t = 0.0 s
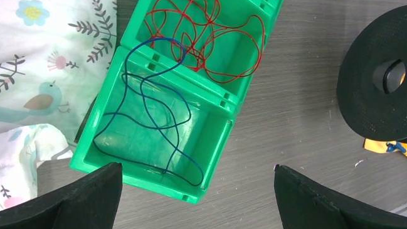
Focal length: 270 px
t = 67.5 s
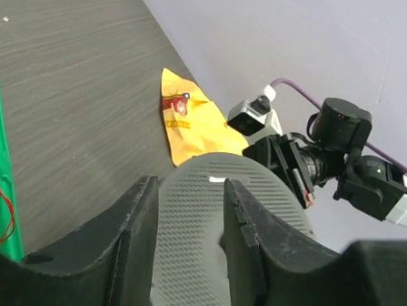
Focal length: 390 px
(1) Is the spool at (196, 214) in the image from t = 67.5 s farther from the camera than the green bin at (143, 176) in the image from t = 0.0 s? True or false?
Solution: True
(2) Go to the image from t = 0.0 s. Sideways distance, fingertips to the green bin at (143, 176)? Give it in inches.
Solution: 2.4 inches to the left
